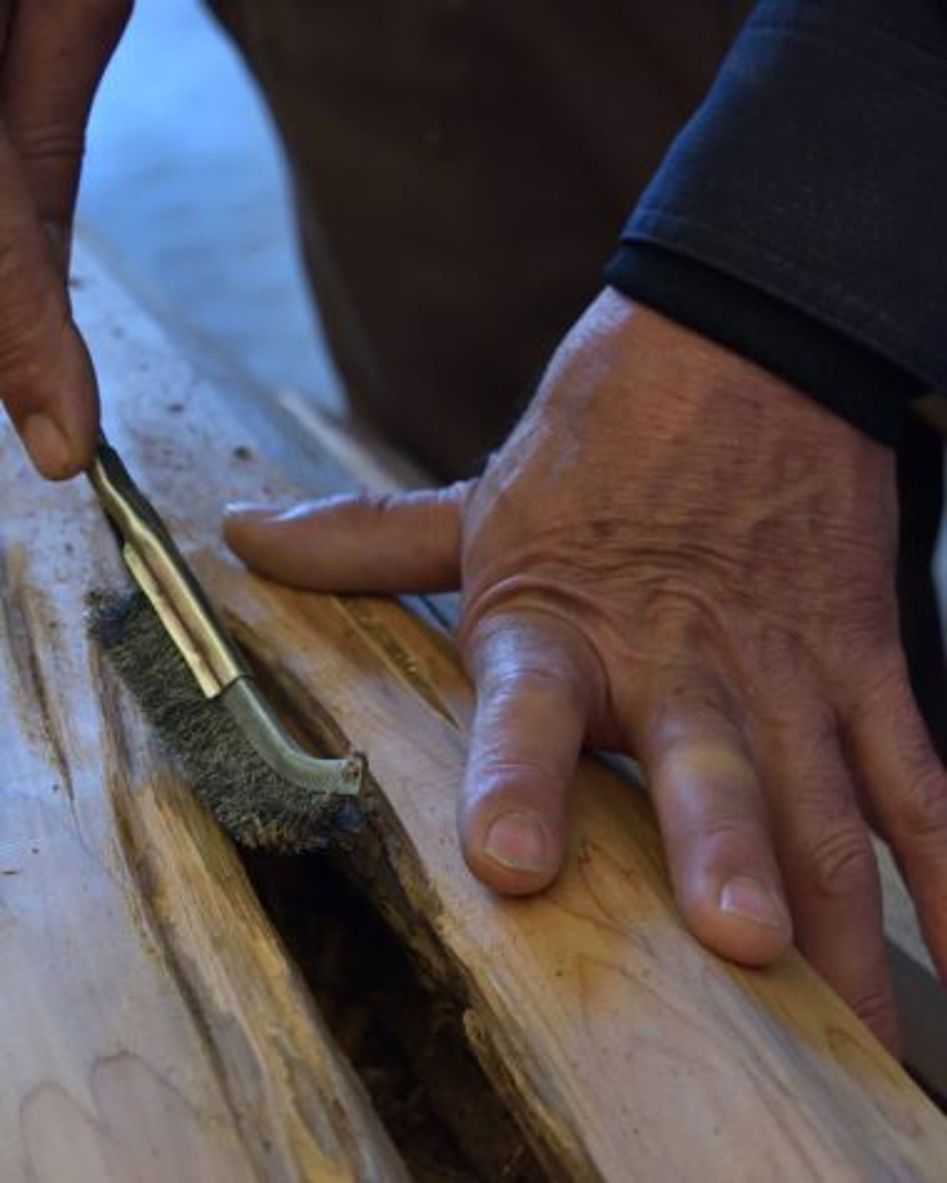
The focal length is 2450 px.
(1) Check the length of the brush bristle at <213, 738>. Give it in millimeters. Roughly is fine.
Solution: I make the brush bristle at <213, 738> about 69 millimetres.
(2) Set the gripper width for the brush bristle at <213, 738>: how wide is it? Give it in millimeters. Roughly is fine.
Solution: Around 15 millimetres across.
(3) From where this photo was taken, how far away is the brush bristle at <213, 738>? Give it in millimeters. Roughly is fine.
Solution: I'd estimate 512 millimetres.
